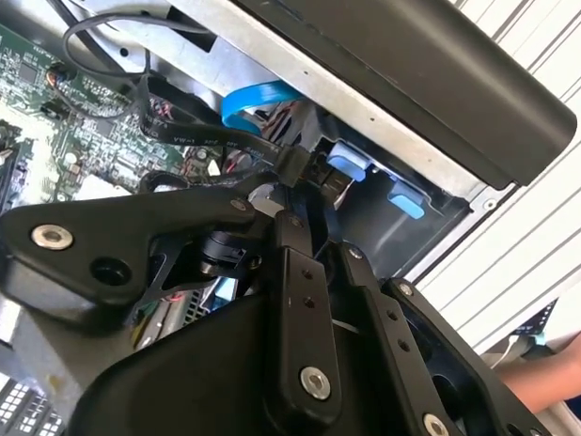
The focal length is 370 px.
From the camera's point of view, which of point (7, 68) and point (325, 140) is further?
point (7, 68)

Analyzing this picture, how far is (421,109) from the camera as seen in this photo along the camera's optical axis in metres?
0.130

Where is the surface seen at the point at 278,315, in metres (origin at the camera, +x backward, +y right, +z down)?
(-0.075, -0.002, 0.020)

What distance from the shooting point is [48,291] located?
6.1 centimetres

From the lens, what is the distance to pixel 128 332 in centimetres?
6.8

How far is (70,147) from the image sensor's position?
0.291 meters

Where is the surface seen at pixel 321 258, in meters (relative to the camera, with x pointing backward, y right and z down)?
(-0.124, 0.011, 0.014)

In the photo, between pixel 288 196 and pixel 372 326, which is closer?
pixel 372 326

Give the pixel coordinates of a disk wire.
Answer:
(200,133)

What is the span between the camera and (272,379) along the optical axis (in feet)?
0.208

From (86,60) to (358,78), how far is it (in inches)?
9.08

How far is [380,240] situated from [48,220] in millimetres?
171

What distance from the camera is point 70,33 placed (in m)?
0.181

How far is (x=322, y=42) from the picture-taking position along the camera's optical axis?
0.389ft

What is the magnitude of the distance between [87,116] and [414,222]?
0.805 ft

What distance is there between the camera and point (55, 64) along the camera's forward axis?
25.8cm

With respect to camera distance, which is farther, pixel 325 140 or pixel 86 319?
pixel 325 140

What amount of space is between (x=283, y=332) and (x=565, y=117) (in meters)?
0.134
